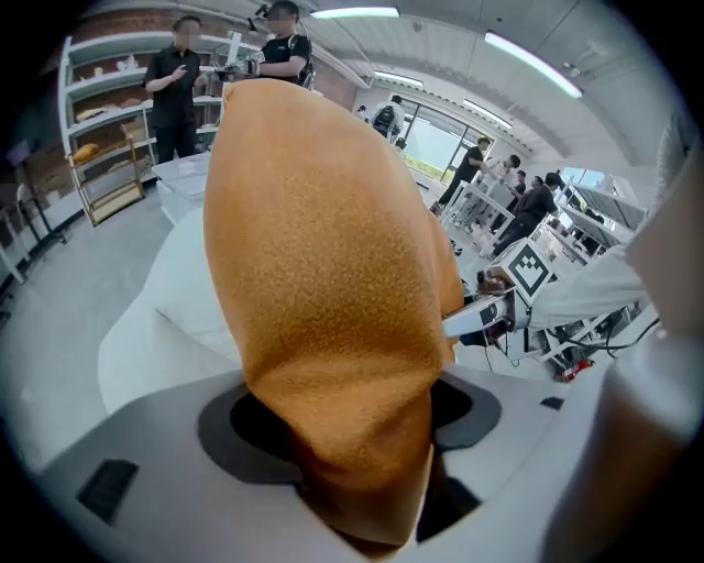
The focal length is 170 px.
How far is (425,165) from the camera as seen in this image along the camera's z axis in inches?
179.99

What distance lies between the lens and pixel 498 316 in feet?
0.71

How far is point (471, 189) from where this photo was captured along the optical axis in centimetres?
168.7

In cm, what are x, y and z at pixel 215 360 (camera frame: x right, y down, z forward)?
(-21.7, 12.7, 20.4)

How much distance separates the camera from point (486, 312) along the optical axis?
0.720 feet

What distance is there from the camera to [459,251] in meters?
1.72

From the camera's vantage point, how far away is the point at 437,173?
14.933 feet

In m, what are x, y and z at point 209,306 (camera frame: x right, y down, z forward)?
(-0.222, 0.041, 0.211)

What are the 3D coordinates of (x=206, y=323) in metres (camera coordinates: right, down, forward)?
(-0.231, 0.070, 0.209)

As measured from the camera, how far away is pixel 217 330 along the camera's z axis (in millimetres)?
219

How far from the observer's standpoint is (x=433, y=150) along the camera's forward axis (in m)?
4.18

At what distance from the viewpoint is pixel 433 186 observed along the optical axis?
4.50m
